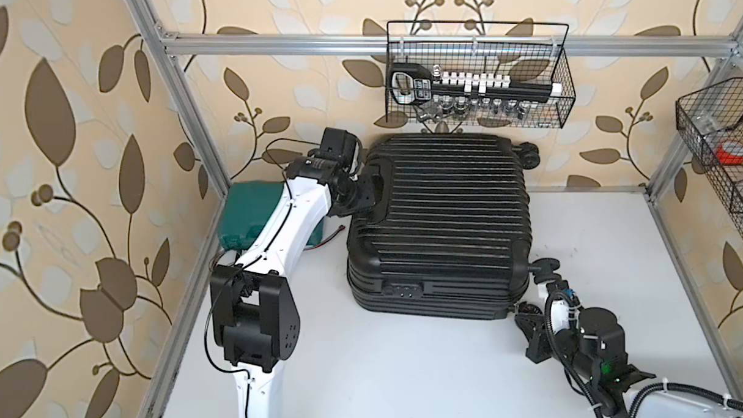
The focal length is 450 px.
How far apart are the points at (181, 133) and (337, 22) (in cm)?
47.5
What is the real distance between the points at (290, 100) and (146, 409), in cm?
73.4
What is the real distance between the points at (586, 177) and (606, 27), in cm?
42.6
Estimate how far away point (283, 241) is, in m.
0.590
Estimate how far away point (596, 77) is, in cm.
102.6
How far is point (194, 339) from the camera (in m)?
0.969
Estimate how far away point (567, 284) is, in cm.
78.9
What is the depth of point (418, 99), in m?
0.900
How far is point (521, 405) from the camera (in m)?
0.903
